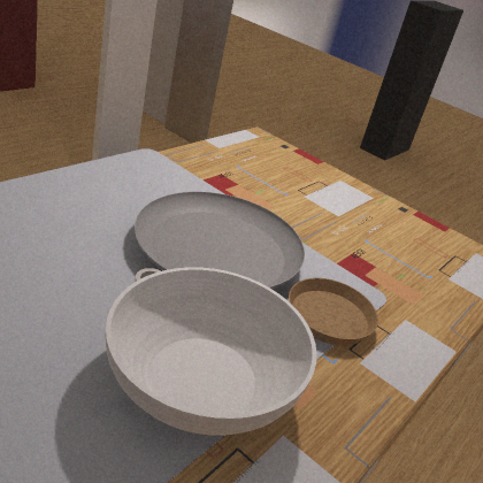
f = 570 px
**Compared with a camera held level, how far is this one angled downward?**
32 deg.

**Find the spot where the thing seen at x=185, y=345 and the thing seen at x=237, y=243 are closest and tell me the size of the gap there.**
2.3cm.

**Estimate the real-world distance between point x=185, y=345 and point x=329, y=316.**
17.5cm.

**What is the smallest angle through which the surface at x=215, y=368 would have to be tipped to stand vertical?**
90 deg.

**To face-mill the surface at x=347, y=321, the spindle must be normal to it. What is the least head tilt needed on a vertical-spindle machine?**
0 deg.

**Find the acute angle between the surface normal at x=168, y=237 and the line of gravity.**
0 deg.

